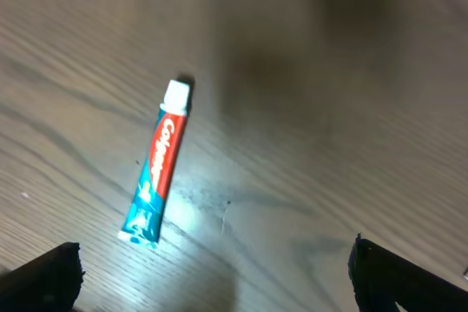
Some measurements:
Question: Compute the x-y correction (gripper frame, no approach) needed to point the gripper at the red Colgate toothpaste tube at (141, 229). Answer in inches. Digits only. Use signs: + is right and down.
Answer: [-2.3, 3.6]

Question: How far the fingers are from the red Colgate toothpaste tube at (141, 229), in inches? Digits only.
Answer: 6.4

